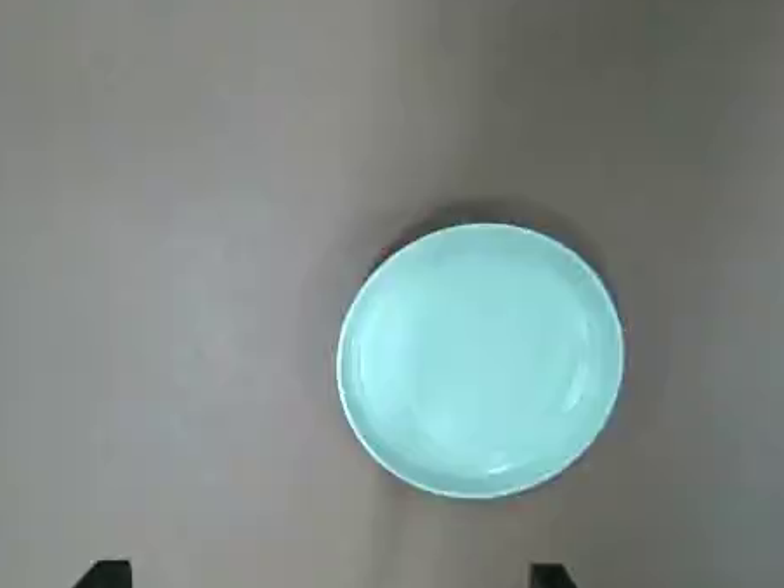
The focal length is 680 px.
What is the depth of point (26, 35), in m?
0.436
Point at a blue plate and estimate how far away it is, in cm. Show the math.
Pixel: (481, 346)
Edge pixels: (337, 361), (621, 361)
Size in pixels = 621 - 337 = 284 px
Physical size ≈ 20.1 cm
Distance from the camera = focal length * physical size / size in pixels = 680 * 20.1 / 284 = 48.1 cm
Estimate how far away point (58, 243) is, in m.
0.469
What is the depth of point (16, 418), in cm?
50.1
